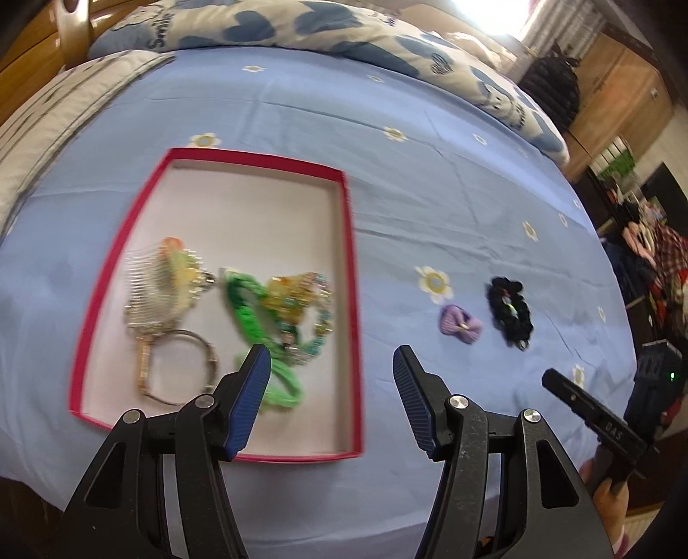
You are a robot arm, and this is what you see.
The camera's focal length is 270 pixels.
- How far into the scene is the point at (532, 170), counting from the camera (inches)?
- 24.6 inches
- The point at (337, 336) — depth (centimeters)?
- 21.7 centimeters
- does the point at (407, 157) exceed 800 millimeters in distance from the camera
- no
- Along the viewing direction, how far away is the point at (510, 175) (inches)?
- 20.3 inches
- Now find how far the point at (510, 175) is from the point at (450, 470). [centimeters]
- 70.1 centimeters
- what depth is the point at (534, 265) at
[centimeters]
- 36.8 centimeters
